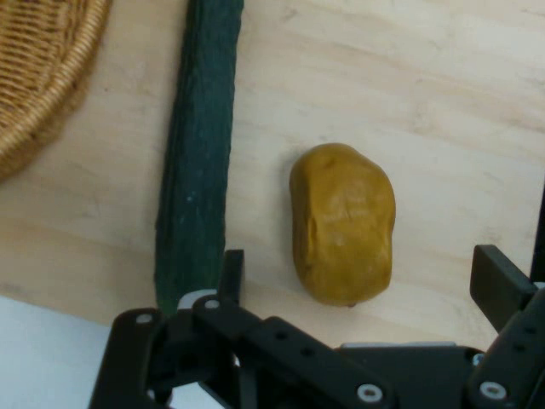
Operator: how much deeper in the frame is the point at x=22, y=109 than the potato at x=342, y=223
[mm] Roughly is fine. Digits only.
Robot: 45
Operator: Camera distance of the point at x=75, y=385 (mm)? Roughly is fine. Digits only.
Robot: 295
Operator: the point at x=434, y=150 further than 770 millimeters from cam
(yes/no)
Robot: No.
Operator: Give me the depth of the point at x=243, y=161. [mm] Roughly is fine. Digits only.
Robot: 330
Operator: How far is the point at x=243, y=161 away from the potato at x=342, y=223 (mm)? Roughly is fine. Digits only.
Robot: 85
